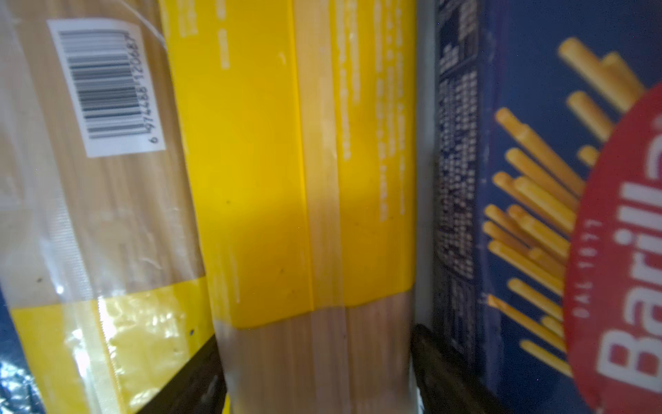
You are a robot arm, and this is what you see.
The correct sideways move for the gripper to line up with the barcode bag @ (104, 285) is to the left.
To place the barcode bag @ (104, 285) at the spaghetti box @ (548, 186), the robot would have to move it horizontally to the right in the image.
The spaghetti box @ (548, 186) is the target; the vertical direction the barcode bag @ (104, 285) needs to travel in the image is up.
